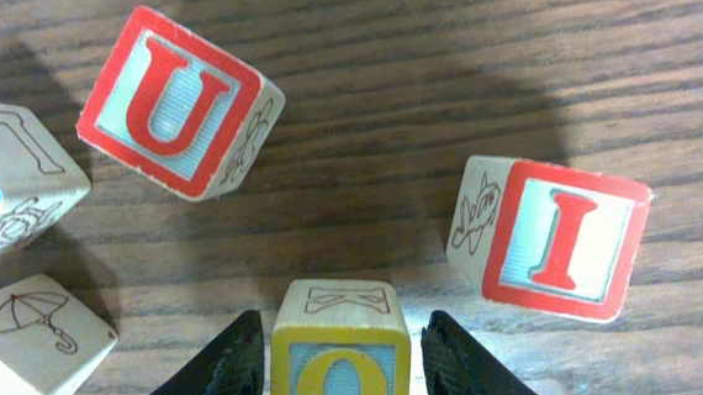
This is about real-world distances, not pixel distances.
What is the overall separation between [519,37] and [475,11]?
0.014 metres

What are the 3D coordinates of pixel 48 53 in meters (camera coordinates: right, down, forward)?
(-0.083, -0.039, 0.106)

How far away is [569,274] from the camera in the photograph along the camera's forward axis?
0.084 meters

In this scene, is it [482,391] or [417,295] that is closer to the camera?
[482,391]

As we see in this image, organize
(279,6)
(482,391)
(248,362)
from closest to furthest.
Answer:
(482,391) → (248,362) → (279,6)

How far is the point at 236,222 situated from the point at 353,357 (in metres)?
0.051

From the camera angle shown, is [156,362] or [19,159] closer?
[19,159]

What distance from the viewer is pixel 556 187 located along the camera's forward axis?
8.2 cm

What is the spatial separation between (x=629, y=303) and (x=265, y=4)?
0.132 m

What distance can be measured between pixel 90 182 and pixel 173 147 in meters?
0.048

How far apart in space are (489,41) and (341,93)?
0.042 m

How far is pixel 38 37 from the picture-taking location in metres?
0.105

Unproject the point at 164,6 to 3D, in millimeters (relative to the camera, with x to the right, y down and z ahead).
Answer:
(-50, -51, 105)

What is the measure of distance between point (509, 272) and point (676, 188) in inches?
2.62

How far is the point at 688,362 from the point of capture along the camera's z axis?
119 mm

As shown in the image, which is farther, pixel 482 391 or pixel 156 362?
pixel 156 362

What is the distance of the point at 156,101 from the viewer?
7.9cm

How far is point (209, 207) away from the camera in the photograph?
111 mm

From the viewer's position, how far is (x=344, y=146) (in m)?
0.110

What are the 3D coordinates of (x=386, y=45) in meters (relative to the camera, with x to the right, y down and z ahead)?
(0.009, -0.041, 0.107)

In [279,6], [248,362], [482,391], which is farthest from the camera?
[279,6]

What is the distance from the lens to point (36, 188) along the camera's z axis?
9.0 centimetres

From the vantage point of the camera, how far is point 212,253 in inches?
4.45
